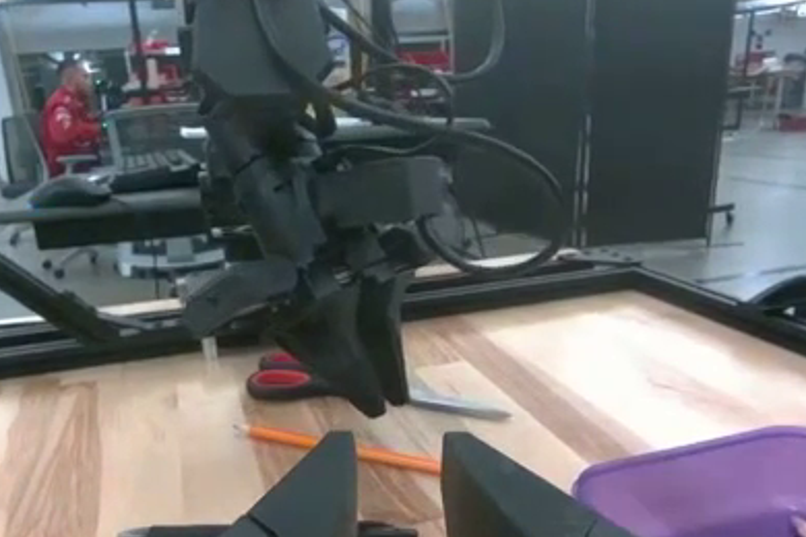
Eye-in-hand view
- Is the closest approach of the TCP's axis to the black pen at pixel 377,533 within 2 inches? Write 1 for yes and 0 for no.
- 0
- How far does the orange pencil at pixel 395,459 lie from the point of view of this shot?
- The camera is 15.2 inches from the orange pencil at pixel 395,459.
- How far does the TCP still need to travel forward to reach the level of the black pen at pixel 377,533?
- 6.6 inches ahead.
- What vertical offset, in the gripper frame, lies between the orange pencil at pixel 395,459 and the gripper's approach axis?
- Approximately 5.7 inches down.
